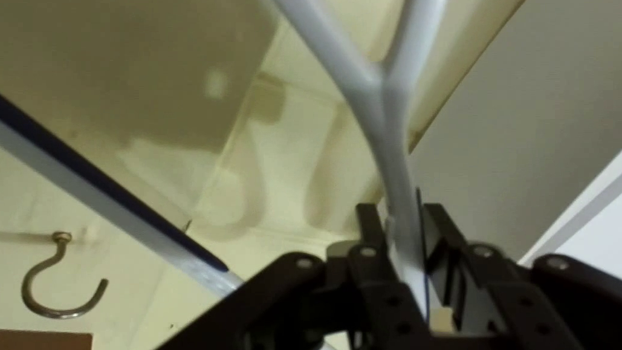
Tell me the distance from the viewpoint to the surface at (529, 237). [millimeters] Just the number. 171
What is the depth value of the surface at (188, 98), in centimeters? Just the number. 16.5
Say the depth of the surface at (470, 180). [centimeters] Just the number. 20.2
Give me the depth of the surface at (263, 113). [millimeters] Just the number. 200
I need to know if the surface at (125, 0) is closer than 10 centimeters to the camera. no
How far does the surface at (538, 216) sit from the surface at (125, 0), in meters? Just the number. 0.165
